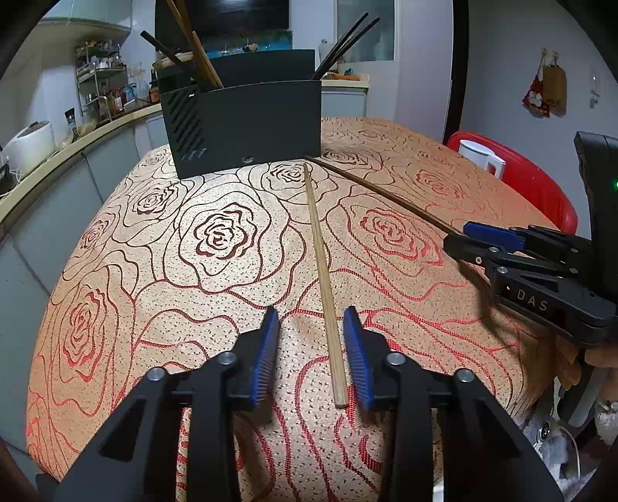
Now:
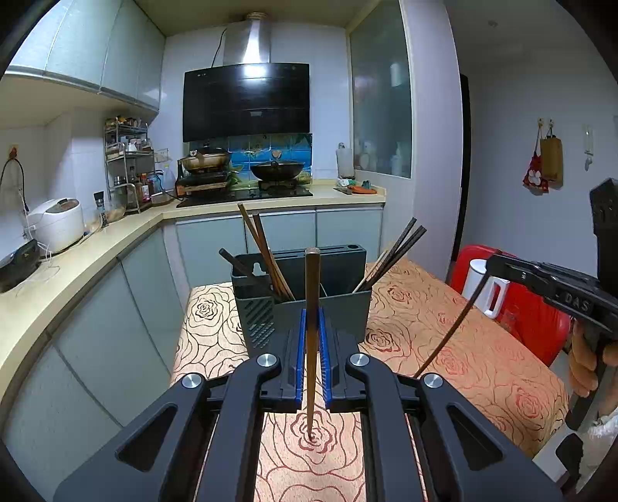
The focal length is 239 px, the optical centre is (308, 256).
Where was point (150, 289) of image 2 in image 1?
hidden
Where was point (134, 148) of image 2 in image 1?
[106, 65]
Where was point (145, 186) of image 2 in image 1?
[118, 98]
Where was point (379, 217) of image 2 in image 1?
[362, 102]
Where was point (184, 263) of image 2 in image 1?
hidden
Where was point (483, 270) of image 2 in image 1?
[475, 148]
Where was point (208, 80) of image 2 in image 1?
out of view
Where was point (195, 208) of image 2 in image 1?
hidden
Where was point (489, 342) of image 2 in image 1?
[487, 185]
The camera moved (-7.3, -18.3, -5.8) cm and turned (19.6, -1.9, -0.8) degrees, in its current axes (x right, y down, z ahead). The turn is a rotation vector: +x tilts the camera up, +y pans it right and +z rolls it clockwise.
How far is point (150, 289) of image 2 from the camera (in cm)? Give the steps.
Match in image 1: hidden, so can't triangulate
Depth by eye ≈ 87.7 cm
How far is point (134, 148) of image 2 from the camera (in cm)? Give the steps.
Match in image 1: (106, 65)
Lens distortion: too large to triangulate
Depth by eye ≈ 103.3 cm
